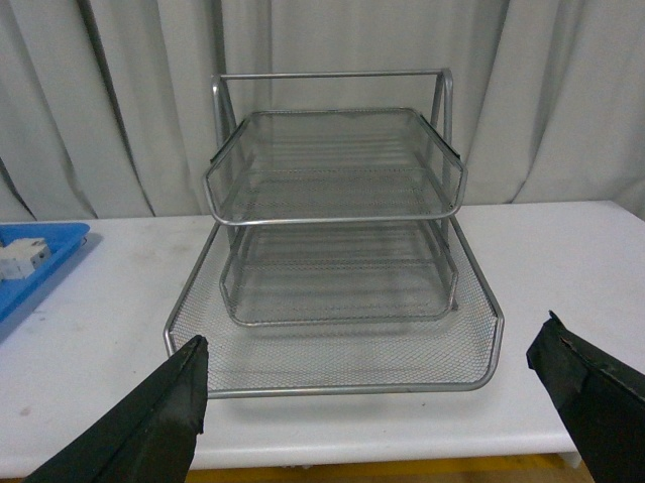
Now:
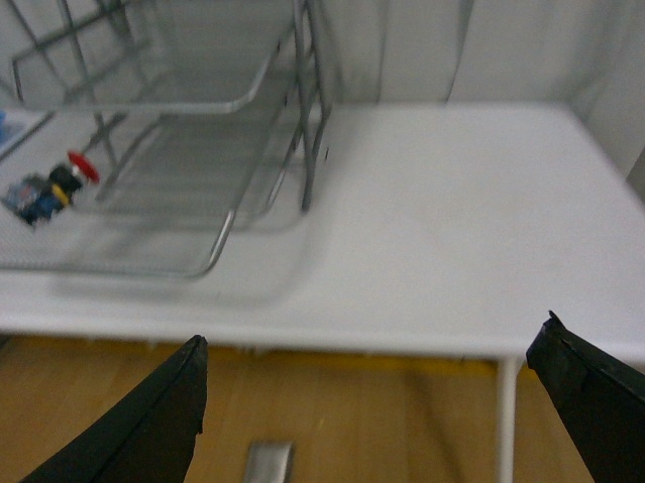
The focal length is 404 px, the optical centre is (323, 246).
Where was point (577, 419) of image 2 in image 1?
on the gripper
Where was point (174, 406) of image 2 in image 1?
on the gripper
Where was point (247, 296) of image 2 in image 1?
hidden
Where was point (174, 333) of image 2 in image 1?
hidden
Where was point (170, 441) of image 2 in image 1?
on the gripper
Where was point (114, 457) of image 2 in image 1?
on the gripper
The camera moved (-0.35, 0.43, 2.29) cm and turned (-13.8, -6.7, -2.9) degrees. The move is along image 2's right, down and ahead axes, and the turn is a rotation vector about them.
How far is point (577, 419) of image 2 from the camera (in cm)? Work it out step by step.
Match in image 1: it moves with the camera, so can't triangulate
Depth ≈ 8.5 cm
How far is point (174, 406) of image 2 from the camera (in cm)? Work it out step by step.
Match in image 1: it moves with the camera, so can't triangulate
Depth ≈ 8.1 cm
